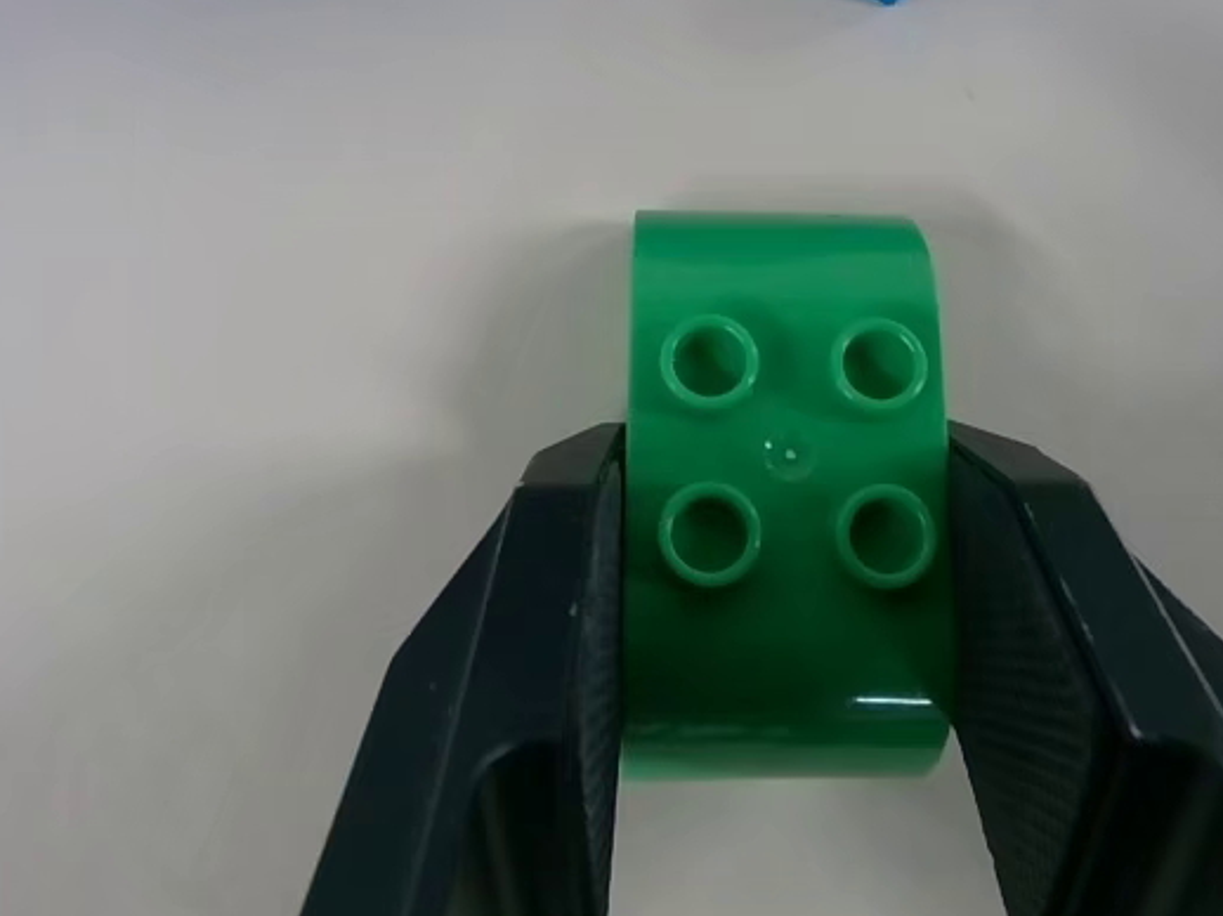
For the green block at column 789, row 640, is its width over 5 cm? Answer yes or no. no
Along whichever side is longest, how long is the green block at column 789, row 640? 6.0 cm
